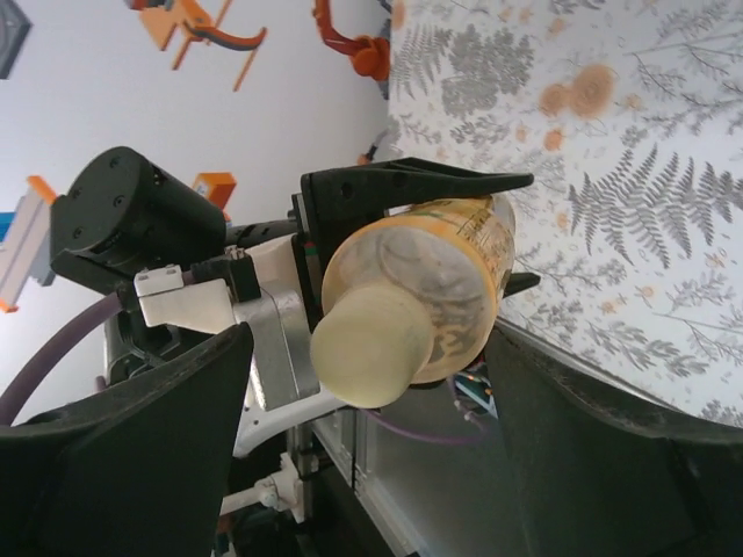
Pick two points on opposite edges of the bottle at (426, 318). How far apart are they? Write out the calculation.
Actual size ≈ 5.7 cm
Edge pixels: (381, 220), (452, 374)
Size in the image = √((452 − 381)² + (374 − 220)²) = 170 px
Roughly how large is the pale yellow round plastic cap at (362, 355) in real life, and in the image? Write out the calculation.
Actual size ≈ 3.3 cm
Edge pixels: (332, 391), (413, 297)
Size in the image = √((413 − 332)² + (391 − 297)²) = 124 px
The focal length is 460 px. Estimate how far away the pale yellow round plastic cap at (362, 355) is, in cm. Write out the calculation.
Distance = focal length × actual size / size in the image = 460 × 3.3 / 124 = 12.2 cm
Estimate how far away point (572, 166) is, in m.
0.44
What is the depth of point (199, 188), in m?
0.69
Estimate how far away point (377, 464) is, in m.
0.93
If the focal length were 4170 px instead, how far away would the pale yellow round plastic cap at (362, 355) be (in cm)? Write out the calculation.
Distance = focal length × actual size / size in the image = 4170 × 3.3 / 124 = 111.0 cm
